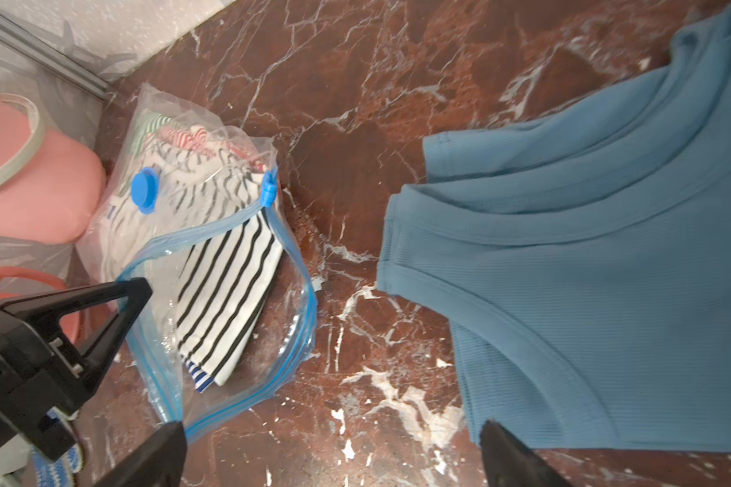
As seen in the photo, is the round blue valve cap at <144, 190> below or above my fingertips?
In the photo, the round blue valve cap at <144, 190> is above the fingertips.

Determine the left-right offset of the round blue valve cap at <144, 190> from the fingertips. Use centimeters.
It's 21.9 cm to the left.

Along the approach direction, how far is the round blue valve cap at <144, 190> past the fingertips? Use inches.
I'd say 11.3 in.

